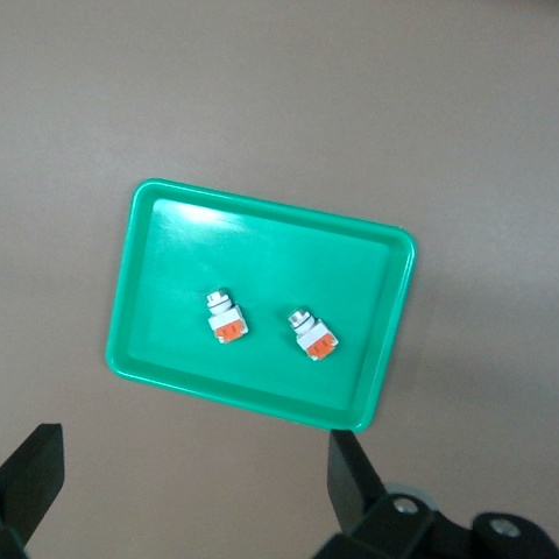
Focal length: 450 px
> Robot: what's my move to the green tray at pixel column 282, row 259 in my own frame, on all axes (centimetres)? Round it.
Right 8 centimeters, then up 6 centimeters, then forward 40 centimeters
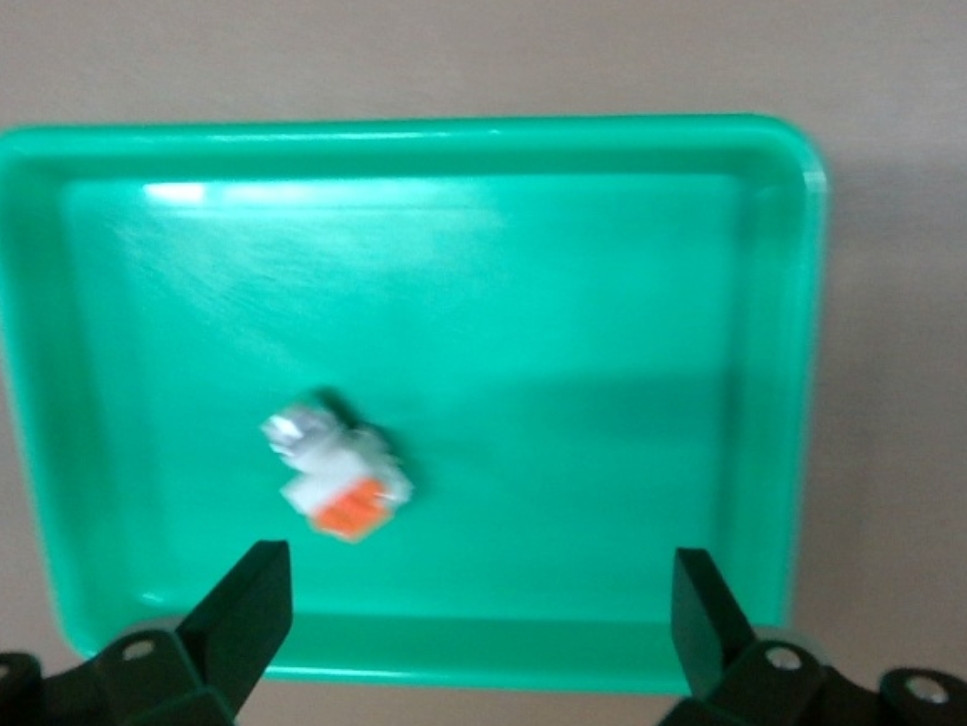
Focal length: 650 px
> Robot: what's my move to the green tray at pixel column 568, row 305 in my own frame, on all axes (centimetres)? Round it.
Right 3 centimeters, then up 7 centimeters, then forward 12 centimeters
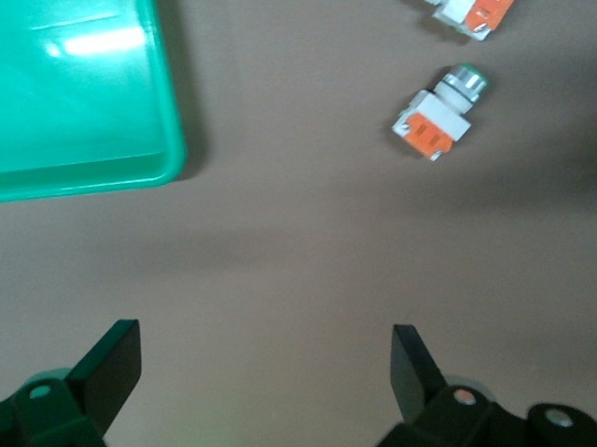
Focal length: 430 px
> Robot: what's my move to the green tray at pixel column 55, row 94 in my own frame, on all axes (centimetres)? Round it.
Left 18 centimeters, then up 12 centimeters, then forward 18 centimeters
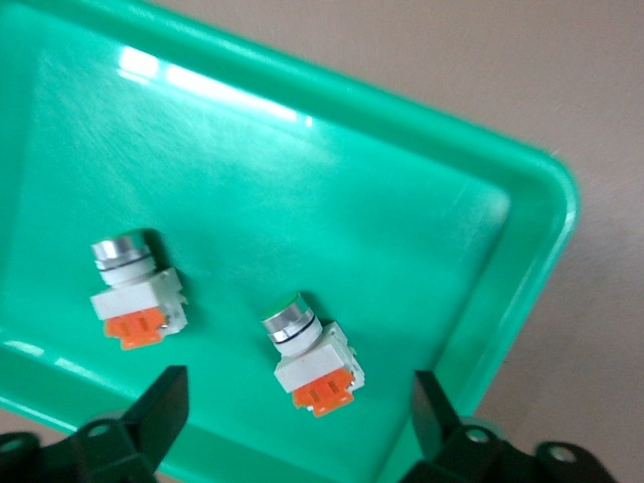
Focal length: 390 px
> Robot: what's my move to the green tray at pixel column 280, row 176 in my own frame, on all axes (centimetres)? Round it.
Left 1 centimeter, then up 10 centimeters, then forward 6 centimeters
